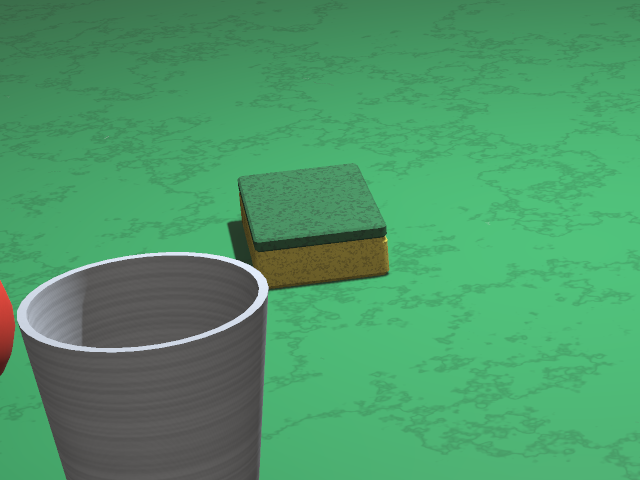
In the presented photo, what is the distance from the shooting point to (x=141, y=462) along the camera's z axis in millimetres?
539

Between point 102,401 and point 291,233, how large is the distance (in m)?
0.260

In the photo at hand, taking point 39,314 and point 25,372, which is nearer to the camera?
point 39,314

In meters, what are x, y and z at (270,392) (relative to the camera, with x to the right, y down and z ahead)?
(-0.019, 0.059, 0.688)

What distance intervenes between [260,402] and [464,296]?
0.708ft

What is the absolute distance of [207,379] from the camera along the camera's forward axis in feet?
1.746

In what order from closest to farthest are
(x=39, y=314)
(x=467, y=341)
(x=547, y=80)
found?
(x=39, y=314) < (x=467, y=341) < (x=547, y=80)

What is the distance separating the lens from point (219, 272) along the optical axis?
0.584 m

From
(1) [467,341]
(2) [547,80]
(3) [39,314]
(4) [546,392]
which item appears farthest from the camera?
(2) [547,80]

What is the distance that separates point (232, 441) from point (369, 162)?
406 mm

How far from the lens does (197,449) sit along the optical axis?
0.541 meters

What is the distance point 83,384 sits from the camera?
0.529 meters

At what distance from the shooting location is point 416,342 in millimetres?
720

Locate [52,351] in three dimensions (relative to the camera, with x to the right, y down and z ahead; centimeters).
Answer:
(-8.0, 3.3, 53.0)

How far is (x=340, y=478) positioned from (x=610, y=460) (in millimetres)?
94

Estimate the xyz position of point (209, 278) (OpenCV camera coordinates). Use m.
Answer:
(-0.037, 0.013, 0.587)

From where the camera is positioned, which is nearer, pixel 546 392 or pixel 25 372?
pixel 546 392

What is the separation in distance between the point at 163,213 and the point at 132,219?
0.016 m

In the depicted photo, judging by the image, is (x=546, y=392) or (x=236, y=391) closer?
(x=236, y=391)

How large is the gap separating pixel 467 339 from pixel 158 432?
21.5 cm

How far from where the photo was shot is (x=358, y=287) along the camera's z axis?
779mm

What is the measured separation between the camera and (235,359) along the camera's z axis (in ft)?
1.764

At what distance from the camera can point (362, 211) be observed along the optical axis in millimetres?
799
